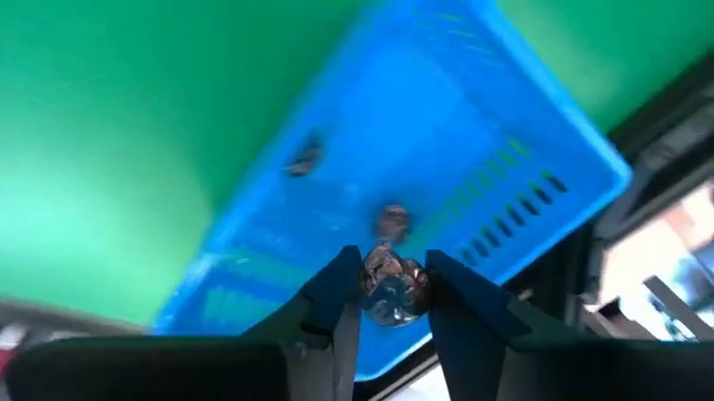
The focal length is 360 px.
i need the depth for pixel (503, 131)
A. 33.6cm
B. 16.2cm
B

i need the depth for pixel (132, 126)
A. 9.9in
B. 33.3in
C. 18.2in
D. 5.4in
D

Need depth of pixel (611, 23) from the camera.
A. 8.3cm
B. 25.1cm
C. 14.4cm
C

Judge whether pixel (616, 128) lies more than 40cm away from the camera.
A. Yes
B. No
B

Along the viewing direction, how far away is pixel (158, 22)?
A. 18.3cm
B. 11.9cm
B

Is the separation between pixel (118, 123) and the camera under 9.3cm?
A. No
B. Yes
A

